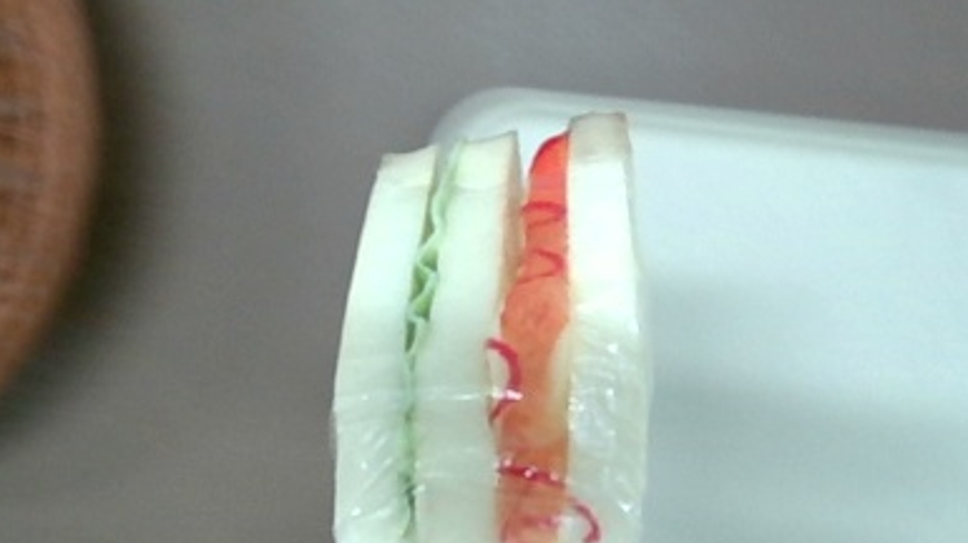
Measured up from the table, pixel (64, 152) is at 5.9 cm.
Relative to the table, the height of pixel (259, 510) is 0.0 cm.
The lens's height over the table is 39.3 cm.
